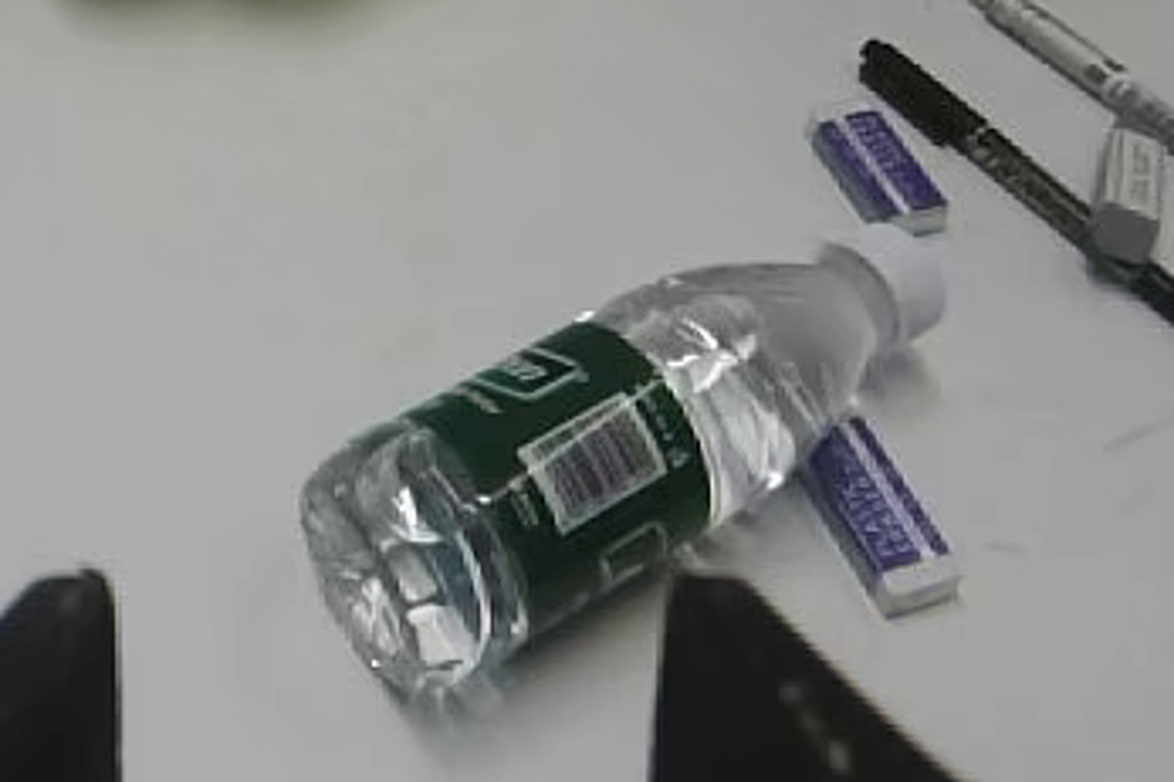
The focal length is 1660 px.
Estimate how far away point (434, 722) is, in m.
0.38
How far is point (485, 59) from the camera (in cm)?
54.1
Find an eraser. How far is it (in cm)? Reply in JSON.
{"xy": [861, 147], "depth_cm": 49.5}
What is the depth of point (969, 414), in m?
0.44
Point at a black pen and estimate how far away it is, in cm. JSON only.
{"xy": [891, 72], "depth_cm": 52.4}
